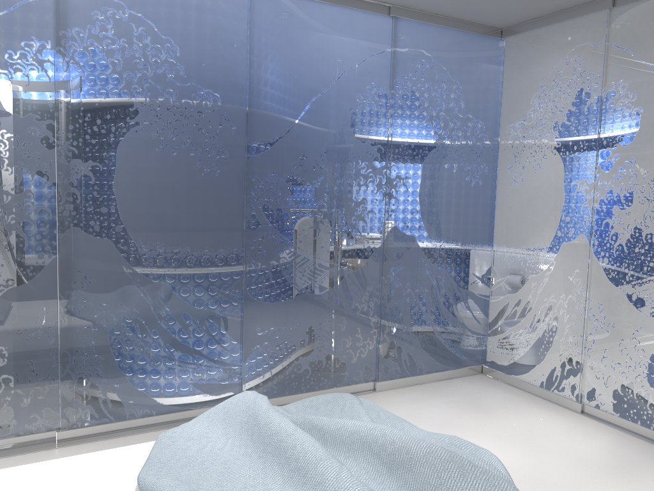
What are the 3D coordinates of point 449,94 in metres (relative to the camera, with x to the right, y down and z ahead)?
(0.91, -1.12, 4.22)

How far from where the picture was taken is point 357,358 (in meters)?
4.09

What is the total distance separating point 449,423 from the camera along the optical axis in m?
3.64

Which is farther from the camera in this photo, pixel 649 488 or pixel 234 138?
pixel 234 138

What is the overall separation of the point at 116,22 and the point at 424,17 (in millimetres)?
2107

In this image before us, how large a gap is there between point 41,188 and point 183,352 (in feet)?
4.09

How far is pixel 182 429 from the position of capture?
234 cm

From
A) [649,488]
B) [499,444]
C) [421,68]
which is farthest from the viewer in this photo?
[421,68]

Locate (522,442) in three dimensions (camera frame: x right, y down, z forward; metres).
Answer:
(1.17, 1.18, 3.39)

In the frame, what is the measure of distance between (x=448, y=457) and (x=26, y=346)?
2360mm

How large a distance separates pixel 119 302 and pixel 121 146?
894 millimetres

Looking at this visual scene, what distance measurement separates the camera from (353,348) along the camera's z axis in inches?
160

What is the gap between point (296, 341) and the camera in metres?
3.83

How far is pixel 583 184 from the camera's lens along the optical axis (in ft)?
12.5

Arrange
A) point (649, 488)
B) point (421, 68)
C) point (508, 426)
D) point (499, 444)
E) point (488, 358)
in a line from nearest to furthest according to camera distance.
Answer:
point (649, 488), point (499, 444), point (508, 426), point (421, 68), point (488, 358)

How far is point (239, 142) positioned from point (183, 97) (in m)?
0.42

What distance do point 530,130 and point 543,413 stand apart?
6.64 feet

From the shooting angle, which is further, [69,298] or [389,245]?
[389,245]

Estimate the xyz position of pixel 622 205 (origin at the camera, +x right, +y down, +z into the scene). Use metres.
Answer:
(1.87, -0.25, 3.59)

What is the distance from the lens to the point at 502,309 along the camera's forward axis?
14.6ft

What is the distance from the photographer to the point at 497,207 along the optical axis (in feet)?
14.7

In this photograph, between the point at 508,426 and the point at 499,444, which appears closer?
the point at 499,444

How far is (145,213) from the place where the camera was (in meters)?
3.29
